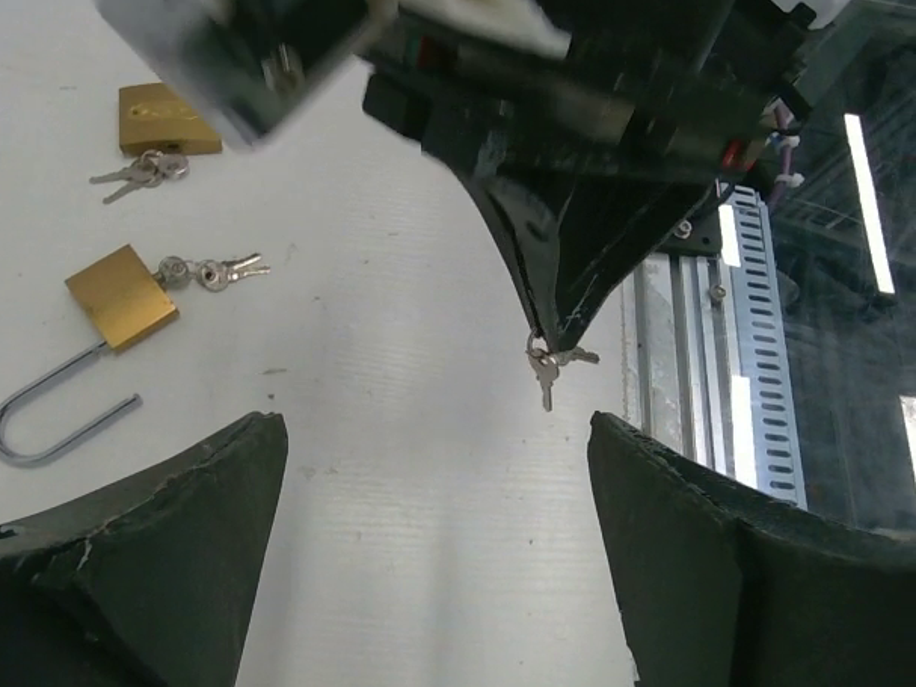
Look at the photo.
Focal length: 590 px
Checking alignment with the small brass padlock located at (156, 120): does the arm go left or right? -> Left.
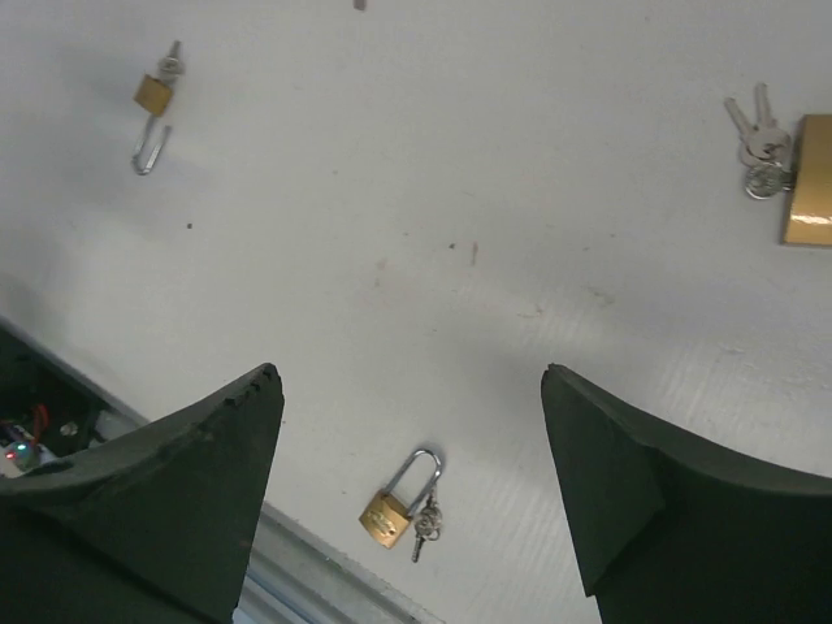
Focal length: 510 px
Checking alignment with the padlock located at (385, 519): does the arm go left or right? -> Left.
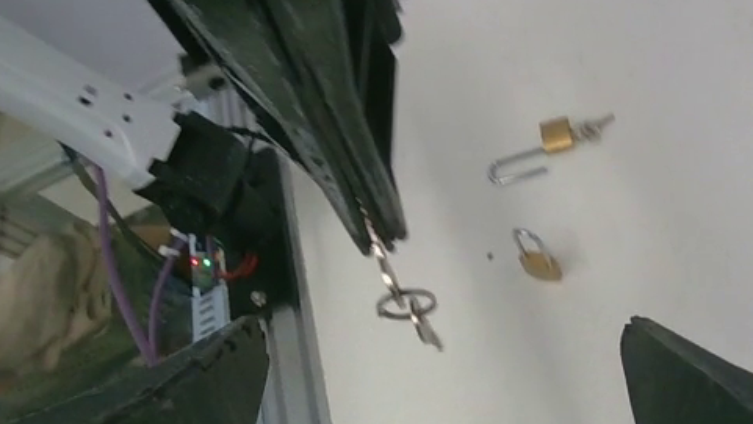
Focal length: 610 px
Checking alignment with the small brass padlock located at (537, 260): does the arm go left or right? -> Right.
